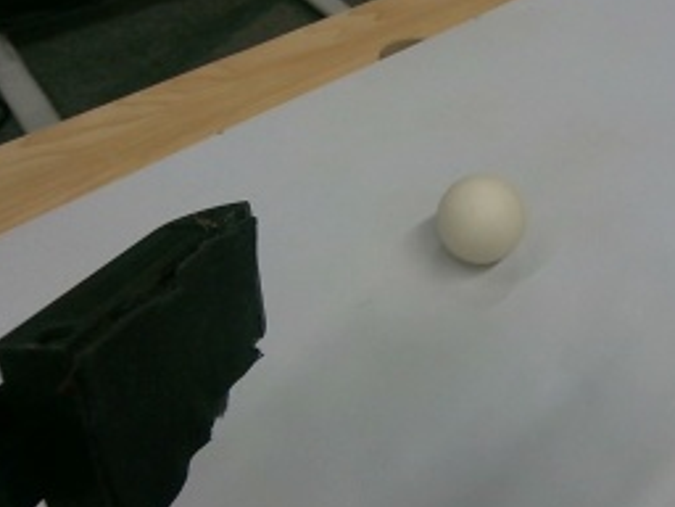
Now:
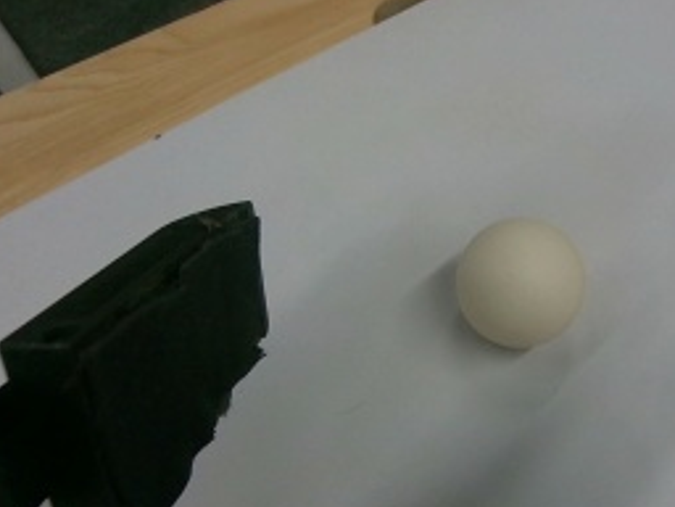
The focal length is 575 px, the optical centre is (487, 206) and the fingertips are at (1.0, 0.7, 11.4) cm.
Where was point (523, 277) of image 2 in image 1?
[479, 207]
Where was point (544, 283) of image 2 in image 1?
[494, 214]
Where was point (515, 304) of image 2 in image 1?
[475, 228]
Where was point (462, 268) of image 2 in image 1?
[439, 216]
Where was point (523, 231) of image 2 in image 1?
[480, 182]
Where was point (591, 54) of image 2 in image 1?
[548, 81]
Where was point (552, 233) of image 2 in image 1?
[502, 184]
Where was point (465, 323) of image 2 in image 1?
[444, 250]
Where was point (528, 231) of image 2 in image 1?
[484, 182]
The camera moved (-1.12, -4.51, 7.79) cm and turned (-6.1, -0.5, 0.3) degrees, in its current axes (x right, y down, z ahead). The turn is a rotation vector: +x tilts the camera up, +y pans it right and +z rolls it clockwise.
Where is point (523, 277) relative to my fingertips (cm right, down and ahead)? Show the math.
Match in image 1: (479, 207)
Lens distortion: small
Corrected for the turn = (479, 207) rotated by (6.1, 0.5, -0.3) degrees = (484, 146)
Disparity in y = 146 - 277 = -131 px
Pixels from centre = 146 - 206 = -60 px
Depth = (focal length × move down - pixels from centre × move ahead) / disparity = (575 × (-4.51) - (-60) × 7.79) / (-131) = (-2593.25 - (-467.4)) / (-131) = -2125.85 / (-131) = 16.2 cm
Right of the camera = (x - centre x) × depth / focal length = (523 - 487) × 16.2 / 575 = 1.0 cm
Down from the camera = (y - centre y) × depth / focal length = (277 - 206) × 16.2 / 575 = 2.0 cm
Offset = (right, down, depth) - fingertips = (1.0, 2.0, 16.2) - (1.0, 0.7, 11.4) = (0.0, 1.3, 4.8) cm
Would closing now pinch that exact spot? no
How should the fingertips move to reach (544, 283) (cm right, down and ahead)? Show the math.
Match in image 1: (494, 214)
Lens distortion: small
Corrected for the turn = (494, 214) rotated by (6.1, 0.5, -0.3) degrees = (499, 153)
Disparity in y = 153 - 283 = -130 px
Pixels from centre = 153 - 206 = -53 px
Depth = (focal length × move down - pixels from centre × move ahead) / disparity = (575 × (-4.51) - (-53) × 7.79) / (-130) = (-2593.25 - (-412.87)) / (-130) = -2180.38 / (-130) = 16.8 cm
Right of the camera = (x - centre x) × depth / focal length = (544 - 487) × 16.8 / 575 = 1.7 cm
Down from the camera = (y - centre y) × depth / focal length = (283 - 206) × 16.8 / 575 = 2.2 cm
Offset = (right, down, depth) - fingertips = (1.7, 2.2, 16.8) - (1.0, 0.7, 11.4) = (0.7, 1.5, 5.4) cm
Would closing now pinch that exact spot? no
